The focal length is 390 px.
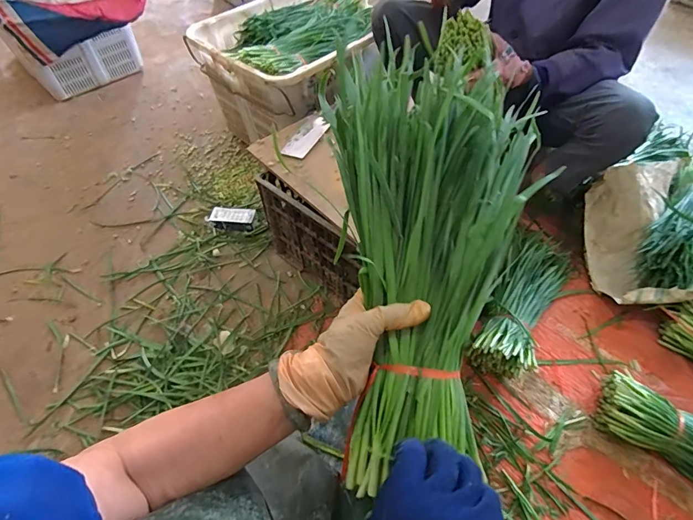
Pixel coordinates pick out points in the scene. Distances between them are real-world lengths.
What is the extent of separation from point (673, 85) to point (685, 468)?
5.478 ft

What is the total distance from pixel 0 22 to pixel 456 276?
1.887 metres

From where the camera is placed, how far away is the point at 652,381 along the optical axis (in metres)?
0.889

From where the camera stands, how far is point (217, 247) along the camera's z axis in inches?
45.72

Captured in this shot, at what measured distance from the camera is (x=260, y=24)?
1.326 metres

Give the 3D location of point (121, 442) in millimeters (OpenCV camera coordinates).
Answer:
(-182, 148, 320)

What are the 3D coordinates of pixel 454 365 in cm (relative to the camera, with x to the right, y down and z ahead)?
(9.6, 9.4, 35.1)

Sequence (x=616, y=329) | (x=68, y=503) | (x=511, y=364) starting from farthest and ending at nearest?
(x=616, y=329) > (x=511, y=364) > (x=68, y=503)

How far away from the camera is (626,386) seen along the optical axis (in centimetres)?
80.7

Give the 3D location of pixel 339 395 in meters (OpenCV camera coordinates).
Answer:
(-0.006, 0.116, 0.338)

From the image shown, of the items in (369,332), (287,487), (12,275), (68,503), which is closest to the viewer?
(68,503)

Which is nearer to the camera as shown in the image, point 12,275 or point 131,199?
point 12,275

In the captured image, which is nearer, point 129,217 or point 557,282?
point 557,282

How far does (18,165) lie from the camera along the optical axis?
1.400 meters

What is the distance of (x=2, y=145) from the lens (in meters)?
1.489

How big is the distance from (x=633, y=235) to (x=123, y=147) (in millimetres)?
1674

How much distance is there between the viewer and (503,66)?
2.775ft

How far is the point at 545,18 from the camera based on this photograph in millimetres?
952

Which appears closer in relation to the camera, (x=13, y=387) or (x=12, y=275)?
(x=13, y=387)

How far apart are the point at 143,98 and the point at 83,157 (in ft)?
1.303

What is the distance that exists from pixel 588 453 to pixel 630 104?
701mm

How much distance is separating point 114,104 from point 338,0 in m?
1.014

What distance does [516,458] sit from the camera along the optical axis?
802 millimetres
